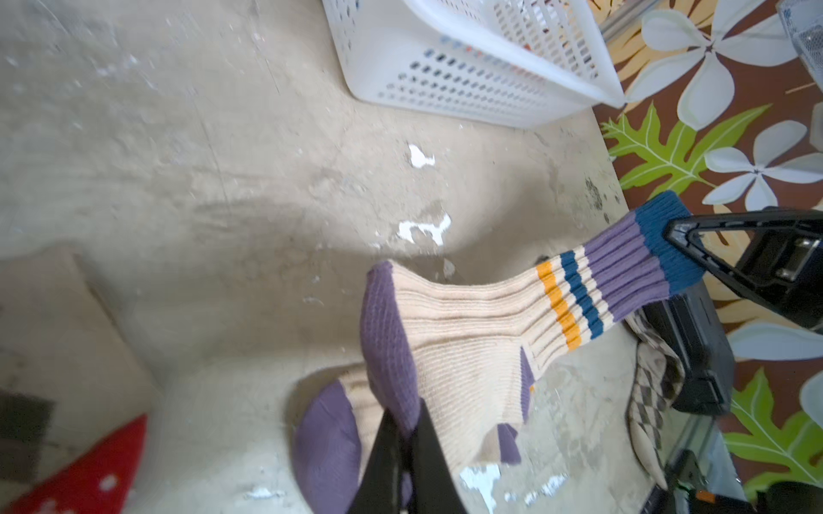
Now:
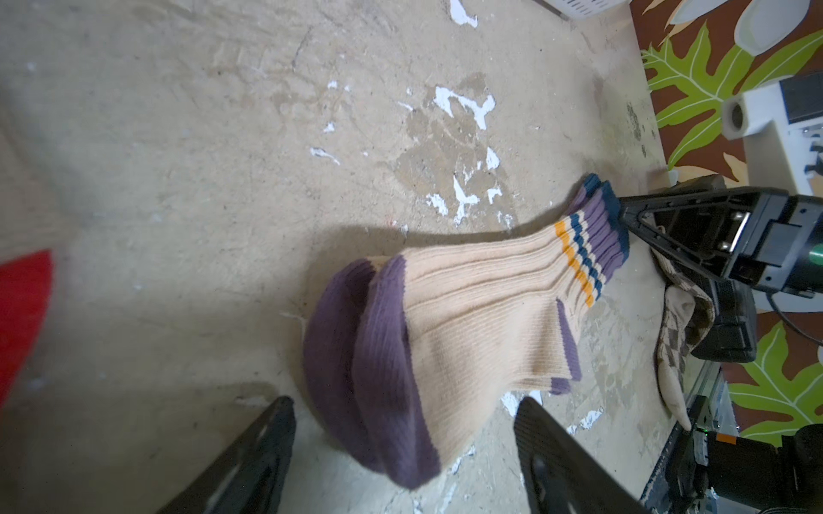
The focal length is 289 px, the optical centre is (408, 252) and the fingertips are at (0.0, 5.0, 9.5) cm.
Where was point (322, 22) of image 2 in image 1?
[312, 203]
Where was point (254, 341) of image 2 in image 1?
[261, 448]
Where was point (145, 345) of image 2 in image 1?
[193, 460]
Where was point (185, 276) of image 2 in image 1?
[218, 408]
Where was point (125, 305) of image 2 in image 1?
[182, 434]
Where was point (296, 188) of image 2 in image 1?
[292, 329]
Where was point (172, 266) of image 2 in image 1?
[210, 402]
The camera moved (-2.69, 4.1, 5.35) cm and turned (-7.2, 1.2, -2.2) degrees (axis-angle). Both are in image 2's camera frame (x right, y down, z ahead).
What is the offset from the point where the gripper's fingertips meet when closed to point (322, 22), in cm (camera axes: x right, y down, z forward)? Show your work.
Match in image 1: (312, 203)
Lens distortion: small
Without the rotation = (312, 203) rotated by (7.2, -1.2, 2.2) degrees = (305, 160)
Disparity in y = 160 − 22 = 138 px
Pixels from centre = 160 − 252 = -92 px
Depth = (focal length × move down − pixels from centre × move ahead) / disparity = (289 × 4.1 − (-92) × 5.35) / 138 = (1184.9 − (-492.2)) / 138 = 1677.1 / 138 = 12.2 cm
Right of the camera ≈ -3.6 cm
Down from the camera ≈ -9.1 cm
Offset = (right, down, depth) − fingertips = (-3.6, -9.1, 12.2) − (0.0, 5.0, 9.5) = (-3.6, -14.1, 2.7) cm
Would closing now pinch that exact spot? no
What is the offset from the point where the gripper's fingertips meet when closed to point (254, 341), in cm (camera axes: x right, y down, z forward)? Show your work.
Match in image 1: (261, 448)
Lens distortion: small, but non-square pixels can throw off triangulation
Depth by eye ≈ 9.6 cm
Right of the camera ≈ -5.1 cm
Down from the camera ≈ 2.7 cm
Offset = (right, down, depth) − fingertips = (-5.1, 2.7, 9.6) − (0.0, 5.0, 9.5) = (-5.1, -2.3, 0.1) cm
Would closing now pinch that exact spot? no
